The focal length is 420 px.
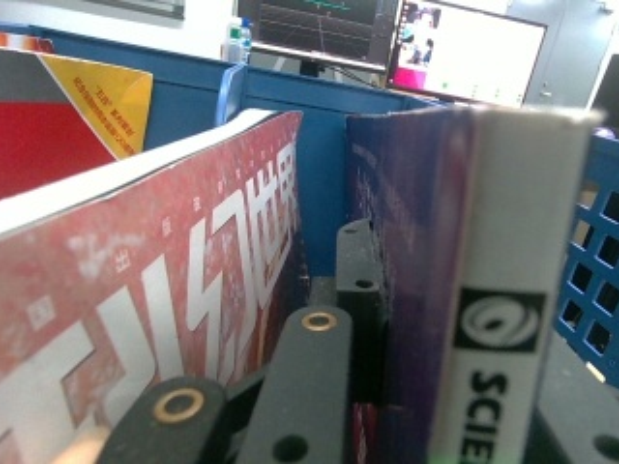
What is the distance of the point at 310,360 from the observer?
0.225 ft

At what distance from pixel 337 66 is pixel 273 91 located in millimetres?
1608

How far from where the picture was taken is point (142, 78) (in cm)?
18.6

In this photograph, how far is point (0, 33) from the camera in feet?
0.508

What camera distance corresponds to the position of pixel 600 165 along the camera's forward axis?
0.179 meters

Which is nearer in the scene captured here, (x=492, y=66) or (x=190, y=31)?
(x=190, y=31)

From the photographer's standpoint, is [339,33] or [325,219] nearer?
[325,219]

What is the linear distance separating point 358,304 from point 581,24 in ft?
16.248

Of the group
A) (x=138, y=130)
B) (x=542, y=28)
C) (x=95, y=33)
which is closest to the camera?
(x=138, y=130)

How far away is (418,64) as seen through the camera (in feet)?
5.459

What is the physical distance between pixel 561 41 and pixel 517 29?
2.946 metres

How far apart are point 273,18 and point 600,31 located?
12.718ft

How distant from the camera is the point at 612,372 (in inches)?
6.48

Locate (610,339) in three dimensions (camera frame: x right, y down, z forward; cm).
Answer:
(14.0, 5.0, 18.2)

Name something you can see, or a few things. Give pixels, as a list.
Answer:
- red magazine (130,290)

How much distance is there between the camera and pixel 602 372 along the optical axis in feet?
0.557

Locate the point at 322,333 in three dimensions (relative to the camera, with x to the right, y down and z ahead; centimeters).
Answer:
(0.2, 1.8, 7.5)

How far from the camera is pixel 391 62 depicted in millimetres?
1664
